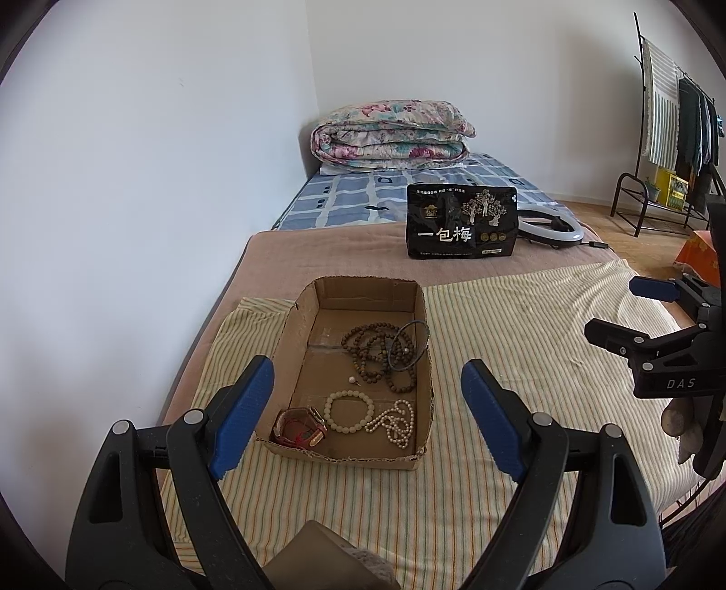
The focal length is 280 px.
Input: Seen from the camera, which is farther off, the open cardboard box near (x=290, y=345) or the bed near (x=317, y=254)?
Output: It's the bed.
Input: I'd like to know how much farther the black bag near (x=460, y=222) is than the red watch near (x=299, y=426) from where the camera is. Round it.
Output: Approximately 10 inches.
Input: How far away from the viewer does the white wall near (x=135, y=182) sit? Round it.
Output: I'd estimate 11 inches.
Input: camera to the striped cloth near (x=498, y=327) distance pls
Round it.
Output: The striped cloth near (x=498, y=327) sits about 16 inches away.
Input: How far is the folded quilt near (x=389, y=131) from me, looking through this camera? Round it.
Output: Close to 43 inches.
